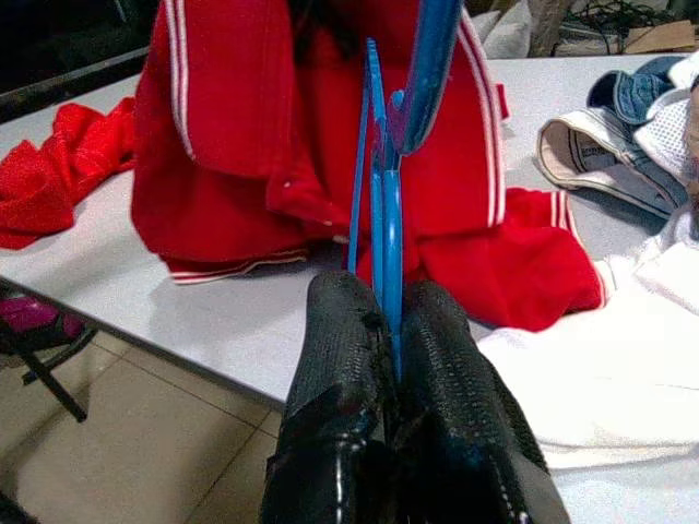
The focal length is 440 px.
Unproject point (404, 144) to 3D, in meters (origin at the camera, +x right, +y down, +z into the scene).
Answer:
(0.009, -0.019, 0.072)

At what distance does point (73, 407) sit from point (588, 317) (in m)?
1.275

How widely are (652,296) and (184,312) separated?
0.905 ft

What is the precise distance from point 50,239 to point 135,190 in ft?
0.707

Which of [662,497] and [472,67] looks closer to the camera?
[662,497]

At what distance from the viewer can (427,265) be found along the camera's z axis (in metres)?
0.270

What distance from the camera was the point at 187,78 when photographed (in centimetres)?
22.5

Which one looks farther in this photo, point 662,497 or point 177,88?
point 177,88

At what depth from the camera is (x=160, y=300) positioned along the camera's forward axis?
310 mm

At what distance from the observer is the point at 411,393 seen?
0.214 feet

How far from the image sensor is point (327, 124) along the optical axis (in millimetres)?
248

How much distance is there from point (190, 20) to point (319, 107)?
7.6cm

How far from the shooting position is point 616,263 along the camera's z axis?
258mm

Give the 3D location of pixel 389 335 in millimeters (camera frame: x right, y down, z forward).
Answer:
(6, 13, 76)

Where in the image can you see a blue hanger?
(384, 218)

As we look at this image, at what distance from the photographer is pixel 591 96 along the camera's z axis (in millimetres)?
386

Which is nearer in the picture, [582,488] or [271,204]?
[582,488]

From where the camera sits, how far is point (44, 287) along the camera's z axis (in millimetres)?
350
